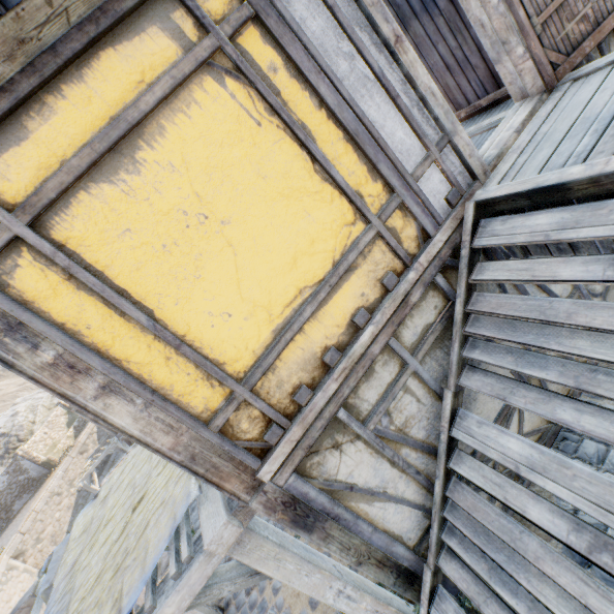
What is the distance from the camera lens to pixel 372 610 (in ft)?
11.4

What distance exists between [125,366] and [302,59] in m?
2.56

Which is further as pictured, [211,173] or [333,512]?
[333,512]

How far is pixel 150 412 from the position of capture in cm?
231

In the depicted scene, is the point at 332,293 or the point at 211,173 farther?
the point at 332,293

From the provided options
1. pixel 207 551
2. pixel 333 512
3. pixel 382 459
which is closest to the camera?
pixel 207 551

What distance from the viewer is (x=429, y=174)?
3.06 meters

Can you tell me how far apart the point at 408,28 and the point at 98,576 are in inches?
294

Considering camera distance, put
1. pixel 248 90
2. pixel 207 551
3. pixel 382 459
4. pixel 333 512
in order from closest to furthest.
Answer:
pixel 248 90
pixel 207 551
pixel 333 512
pixel 382 459

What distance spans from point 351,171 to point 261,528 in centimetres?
320

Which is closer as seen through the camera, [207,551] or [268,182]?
[268,182]

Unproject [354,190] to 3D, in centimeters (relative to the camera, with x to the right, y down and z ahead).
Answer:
(39, -97, 272)

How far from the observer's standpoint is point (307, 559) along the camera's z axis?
311 cm

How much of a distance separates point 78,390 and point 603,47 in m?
6.30

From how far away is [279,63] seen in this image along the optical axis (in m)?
2.41

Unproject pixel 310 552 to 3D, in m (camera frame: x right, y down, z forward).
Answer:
(0.03, 2.39, 3.29)

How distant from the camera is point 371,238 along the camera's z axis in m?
2.85

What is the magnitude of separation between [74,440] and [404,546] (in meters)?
36.7

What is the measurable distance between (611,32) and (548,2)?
5.03 feet

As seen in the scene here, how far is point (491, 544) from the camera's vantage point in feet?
9.32

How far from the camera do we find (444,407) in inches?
128

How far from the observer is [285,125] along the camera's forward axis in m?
2.47

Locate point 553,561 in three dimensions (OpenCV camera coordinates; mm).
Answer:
(1735, 1791, 2406)
